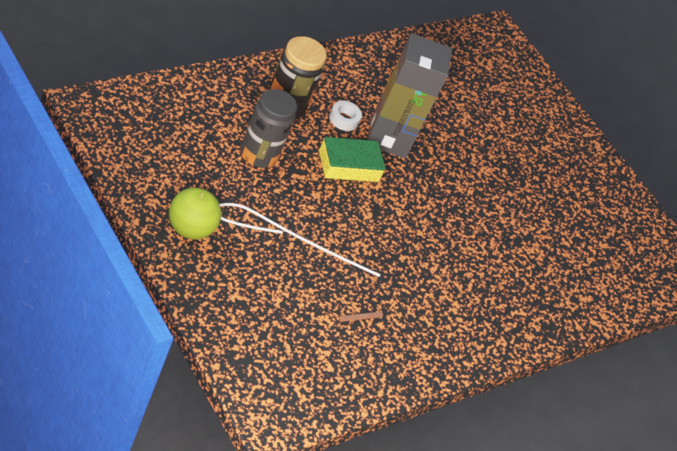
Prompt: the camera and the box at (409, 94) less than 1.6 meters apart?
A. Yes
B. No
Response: B

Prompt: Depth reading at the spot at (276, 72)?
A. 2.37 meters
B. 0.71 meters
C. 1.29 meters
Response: A

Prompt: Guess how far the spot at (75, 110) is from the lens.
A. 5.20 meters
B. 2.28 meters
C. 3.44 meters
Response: B

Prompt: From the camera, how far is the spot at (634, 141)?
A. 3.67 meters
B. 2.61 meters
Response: A

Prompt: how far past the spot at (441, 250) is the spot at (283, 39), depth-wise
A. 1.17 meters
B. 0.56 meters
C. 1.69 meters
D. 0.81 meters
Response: A

